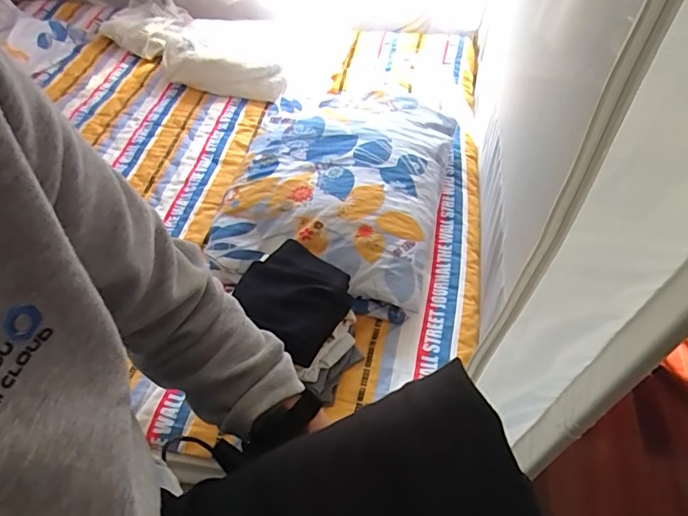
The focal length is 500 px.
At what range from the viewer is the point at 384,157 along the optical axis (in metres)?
1.288

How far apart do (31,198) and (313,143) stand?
44.52 inches

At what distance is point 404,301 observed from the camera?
3.653 feet

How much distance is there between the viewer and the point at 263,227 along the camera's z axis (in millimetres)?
1193

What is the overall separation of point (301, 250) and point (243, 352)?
62.9 cm

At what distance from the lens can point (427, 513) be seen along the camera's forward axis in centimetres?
31.3

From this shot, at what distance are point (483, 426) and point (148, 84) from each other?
6.053ft

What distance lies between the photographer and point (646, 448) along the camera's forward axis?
5.210ft

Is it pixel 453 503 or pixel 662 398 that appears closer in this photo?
pixel 453 503

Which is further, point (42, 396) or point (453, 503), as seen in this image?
point (453, 503)

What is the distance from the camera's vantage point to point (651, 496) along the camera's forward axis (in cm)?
151.7

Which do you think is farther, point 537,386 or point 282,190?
point 282,190

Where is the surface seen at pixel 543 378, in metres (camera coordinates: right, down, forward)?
(0.232, 0.141, 0.592)

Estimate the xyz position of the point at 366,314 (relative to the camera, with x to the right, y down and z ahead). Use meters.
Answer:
(0.052, 0.132, 1.175)

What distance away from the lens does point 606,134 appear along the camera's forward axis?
330 millimetres

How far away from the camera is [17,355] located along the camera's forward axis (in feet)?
0.764

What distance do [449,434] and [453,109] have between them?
1.641m

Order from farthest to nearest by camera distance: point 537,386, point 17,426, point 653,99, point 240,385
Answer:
point 537,386, point 240,385, point 653,99, point 17,426

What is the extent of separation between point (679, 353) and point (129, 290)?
1.843 meters

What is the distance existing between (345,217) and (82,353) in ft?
3.032

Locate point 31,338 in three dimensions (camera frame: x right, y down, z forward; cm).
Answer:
(-14.9, 3.8, 23.7)

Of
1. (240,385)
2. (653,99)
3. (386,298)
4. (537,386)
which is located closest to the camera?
(653,99)

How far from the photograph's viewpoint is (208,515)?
33.7 cm
